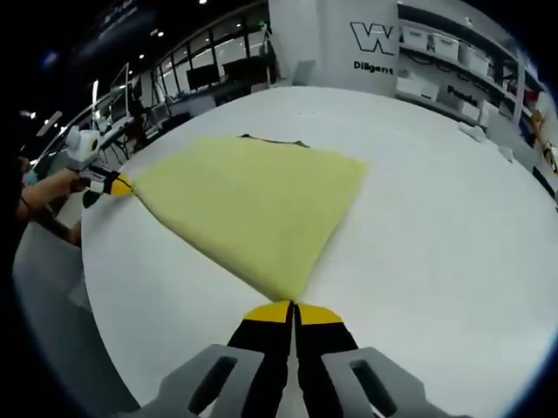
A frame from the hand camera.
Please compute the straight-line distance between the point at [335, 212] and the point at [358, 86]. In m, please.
2.594
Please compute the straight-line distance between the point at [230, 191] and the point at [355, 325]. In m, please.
0.196
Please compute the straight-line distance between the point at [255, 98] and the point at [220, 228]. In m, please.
0.743
